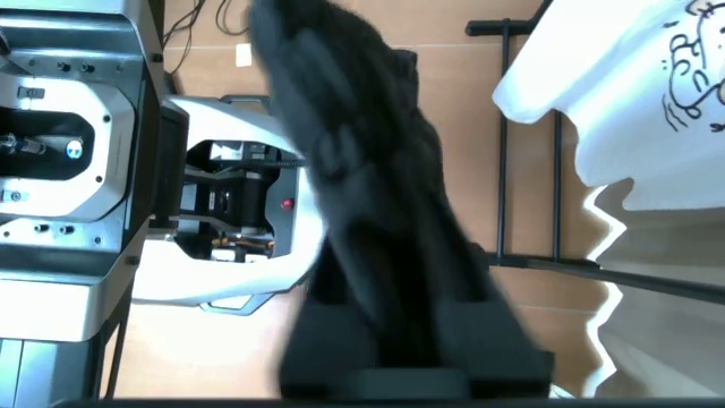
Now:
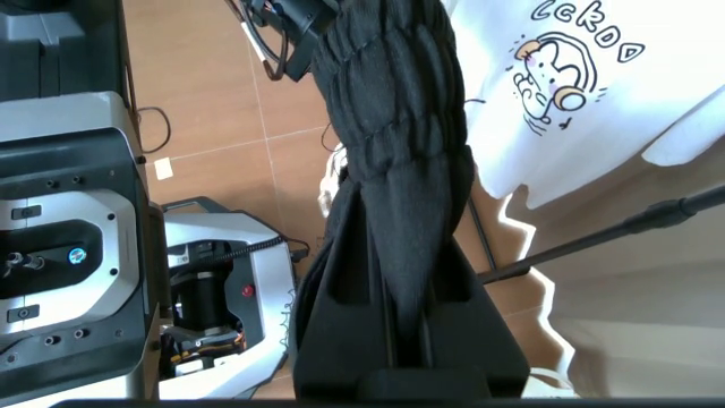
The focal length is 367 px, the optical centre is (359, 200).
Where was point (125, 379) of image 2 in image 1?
[89, 290]
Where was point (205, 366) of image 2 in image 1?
[236, 259]
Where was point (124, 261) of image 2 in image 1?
[111, 170]
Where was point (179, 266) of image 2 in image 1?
[232, 161]
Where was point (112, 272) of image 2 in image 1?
[98, 179]
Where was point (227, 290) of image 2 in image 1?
[268, 198]
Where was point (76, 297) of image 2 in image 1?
[62, 194]
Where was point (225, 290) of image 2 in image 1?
[267, 197]
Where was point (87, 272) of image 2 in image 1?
[76, 171]
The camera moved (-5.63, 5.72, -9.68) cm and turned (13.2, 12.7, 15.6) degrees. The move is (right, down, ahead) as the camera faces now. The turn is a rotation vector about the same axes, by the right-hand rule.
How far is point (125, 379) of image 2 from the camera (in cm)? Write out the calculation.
Match in image 1: (89, 290)
Lens distortion: small
Corrected for the turn = (89, 290) rotated by (-13.2, -12.7, -15.6) degrees = (-50, 536)
Shift in x = -50 - 125 = -175 px
Pixels from centre = -50 - 359 = -409 px
Depth = (focal length * move right - pixels from centre * move ahead) / shift = (367 * (-5.63) - (-409) * (-9.68)) / (-175) = (-2066.21 - 3959.12) / (-175) = -6025.33 / (-175) = 34.4 cm
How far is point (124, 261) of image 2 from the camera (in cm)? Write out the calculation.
Match in image 1: (111, 170)
Lens distortion: small
Corrected for the turn = (111, 170) rotated by (-13.2, -12.7, -15.6) degrees = (-28, 355)
Shift in x = -28 - 124 = -152 px
Pixels from centre = -28 - 359 = -387 px
Depth = (focal length * move right - pixels from centre * move ahead) / shift = (367 * (-5.63) - (-387) * (-9.68)) / (-152) = (-2066.21 - 3746.16) / (-152) = -5812.37 / (-152) = 38.2 cm
